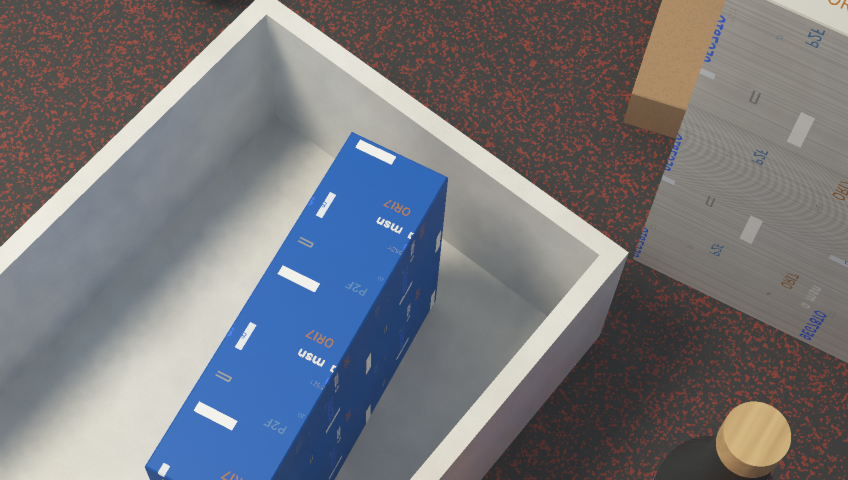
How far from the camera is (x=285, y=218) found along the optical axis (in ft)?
3.307

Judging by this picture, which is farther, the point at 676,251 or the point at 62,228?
the point at 676,251

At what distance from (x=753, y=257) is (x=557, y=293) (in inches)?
4.50

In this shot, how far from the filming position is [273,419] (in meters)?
0.782

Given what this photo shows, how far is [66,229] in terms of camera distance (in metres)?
0.891

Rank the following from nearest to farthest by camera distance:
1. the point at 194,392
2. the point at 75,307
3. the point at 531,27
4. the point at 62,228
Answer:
the point at 194,392 → the point at 62,228 → the point at 75,307 → the point at 531,27

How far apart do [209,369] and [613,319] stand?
296mm

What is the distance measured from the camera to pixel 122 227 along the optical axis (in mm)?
950

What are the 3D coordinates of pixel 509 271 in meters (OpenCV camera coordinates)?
(0.051, 0.019, 0.974)

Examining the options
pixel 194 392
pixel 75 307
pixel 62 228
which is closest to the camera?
pixel 194 392

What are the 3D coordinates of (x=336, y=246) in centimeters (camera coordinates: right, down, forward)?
(-4.4, 0.3, 82.2)

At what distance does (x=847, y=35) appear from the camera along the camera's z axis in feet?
2.384

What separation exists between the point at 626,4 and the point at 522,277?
22.9 cm

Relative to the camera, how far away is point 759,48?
0.766 meters

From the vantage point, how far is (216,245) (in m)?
0.998

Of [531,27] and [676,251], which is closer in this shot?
[676,251]

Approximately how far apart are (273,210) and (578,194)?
19.2 cm

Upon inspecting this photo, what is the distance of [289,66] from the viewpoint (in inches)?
38.04

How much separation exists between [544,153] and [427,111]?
5.86 inches

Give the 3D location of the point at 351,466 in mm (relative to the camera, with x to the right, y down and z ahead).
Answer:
(-42, 131, 941)

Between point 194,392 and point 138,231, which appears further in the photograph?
point 138,231

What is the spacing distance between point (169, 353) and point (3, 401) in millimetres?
100

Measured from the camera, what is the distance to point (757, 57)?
2.534 ft
